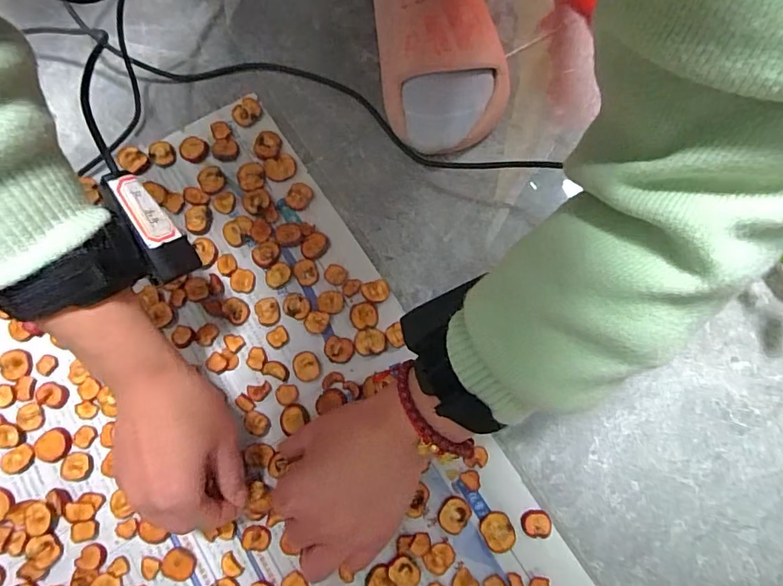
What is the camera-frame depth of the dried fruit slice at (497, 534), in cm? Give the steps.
Edge pixels: (488, 513), (508, 550)
Actual size across the line of sight ≈ 3.0 cm
Size in pixels = √((508 - 488)² + (550 - 513)²) = 42 px
Focal length ≈ 490 px
Distance = focal length × actual size / size in pixels = 490 × 3.0 / 42 = 35.0 cm
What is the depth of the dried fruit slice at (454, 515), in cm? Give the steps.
Edge pixels: (462, 499), (447, 532)
Actual size across the line of sight ≈ 2.7 cm
Size in pixels = √((462 - 447)² + (532 - 499)²) = 36 px
Distance = focal length × actual size / size in pixels = 490 × 2.7 / 36 = 36.8 cm
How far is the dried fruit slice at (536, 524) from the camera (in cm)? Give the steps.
Edge pixels: (520, 523), (552, 523)
Actual size across the line of sight ≈ 2.3 cm
Size in pixels = 552 - 520 = 32 px
Distance = focal length × actual size / size in pixels = 490 × 2.3 / 32 = 35.2 cm
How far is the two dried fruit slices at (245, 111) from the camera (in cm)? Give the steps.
Edge pixels: (247, 95), (247, 127)
Actual size across the line of sight ≈ 2.9 cm
Size in pixels = 127 - 95 = 32 px
Distance = focal length × actual size / size in pixels = 490 × 2.9 / 32 = 44.4 cm
